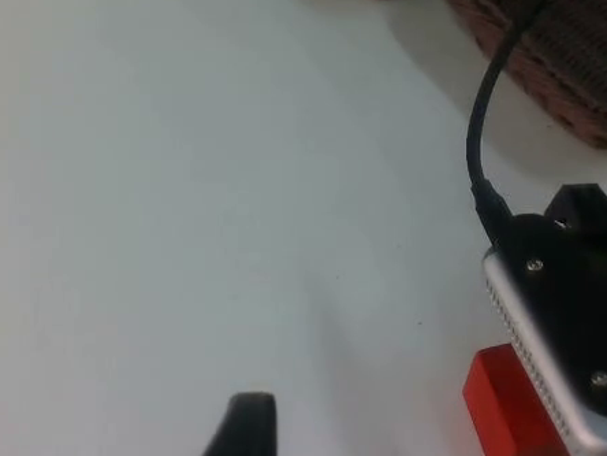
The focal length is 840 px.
Give me the depth of pixel column 33, row 326. Report lengths in centimetres. Answer in JSON.
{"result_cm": 46.1}

Is pixel column 218, row 225 less than 120cm out from the lens? Answer in JSON.
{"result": true}

Please report the distance between the lens and pixel column 49, row 222. Report lengths in centimetres. Answer in JSON.
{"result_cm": 50.1}

Between pixel column 509, row 285 and pixel column 167, row 15, which is nearer the lens? Answer in JSON.
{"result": "pixel column 509, row 285"}

How much farther from the camera is pixel column 444, row 39 than pixel column 372, row 340 in centimetres? Answer in JSON.
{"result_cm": 13.1}

How long would a straight line from pixel column 49, row 222 to pixel column 444, row 39 be in centimetres? Answer in JSON.
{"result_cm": 29.3}

